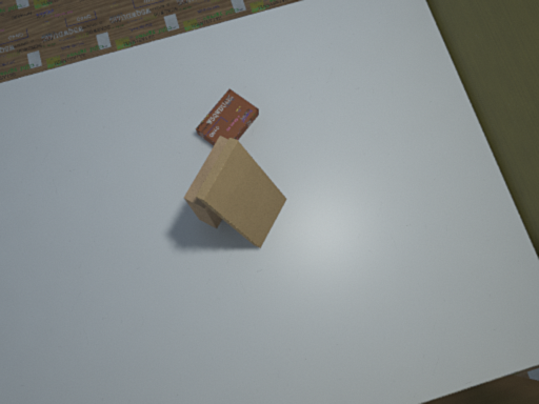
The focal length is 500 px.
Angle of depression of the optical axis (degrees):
76
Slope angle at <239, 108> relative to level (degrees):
0
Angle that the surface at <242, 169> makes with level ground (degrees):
66
